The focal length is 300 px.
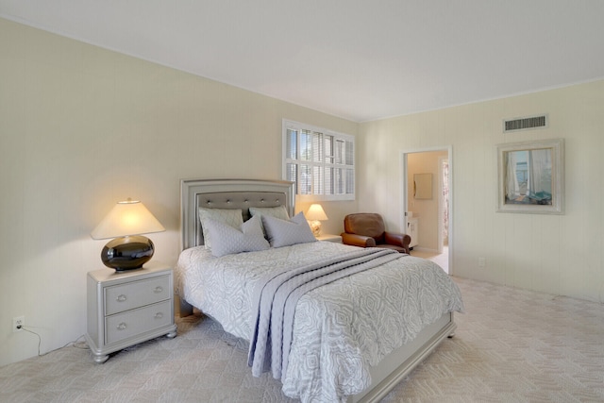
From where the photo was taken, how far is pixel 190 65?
3.14 meters

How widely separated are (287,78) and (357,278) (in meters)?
2.47

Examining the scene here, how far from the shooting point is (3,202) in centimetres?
225

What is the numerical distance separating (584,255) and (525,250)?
1.87 feet

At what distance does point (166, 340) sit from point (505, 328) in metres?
3.08

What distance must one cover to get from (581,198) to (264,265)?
3826 mm

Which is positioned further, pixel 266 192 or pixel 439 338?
pixel 266 192

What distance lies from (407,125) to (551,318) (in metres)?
3.20

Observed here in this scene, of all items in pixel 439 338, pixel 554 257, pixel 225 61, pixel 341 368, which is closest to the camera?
pixel 341 368

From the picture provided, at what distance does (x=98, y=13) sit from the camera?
224 centimetres

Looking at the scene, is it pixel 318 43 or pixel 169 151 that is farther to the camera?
pixel 169 151

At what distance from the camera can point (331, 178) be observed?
5020mm

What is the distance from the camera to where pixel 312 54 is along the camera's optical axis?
2859 mm

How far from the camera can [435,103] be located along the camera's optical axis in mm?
4402

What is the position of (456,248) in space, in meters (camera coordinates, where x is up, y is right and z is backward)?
(-0.71, 2.31, -4.52)

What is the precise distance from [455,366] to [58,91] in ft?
12.5

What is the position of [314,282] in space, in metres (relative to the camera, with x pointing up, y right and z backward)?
(-0.52, 0.08, -1.93)

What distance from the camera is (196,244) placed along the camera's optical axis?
3.19 meters

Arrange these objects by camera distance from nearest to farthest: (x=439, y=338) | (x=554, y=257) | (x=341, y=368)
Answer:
(x=341, y=368) < (x=439, y=338) < (x=554, y=257)

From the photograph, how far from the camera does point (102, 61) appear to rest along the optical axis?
271 centimetres

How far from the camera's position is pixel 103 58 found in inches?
107

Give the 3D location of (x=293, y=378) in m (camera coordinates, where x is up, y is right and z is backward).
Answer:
(-0.95, -0.04, -1.62)

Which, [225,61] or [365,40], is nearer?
[365,40]
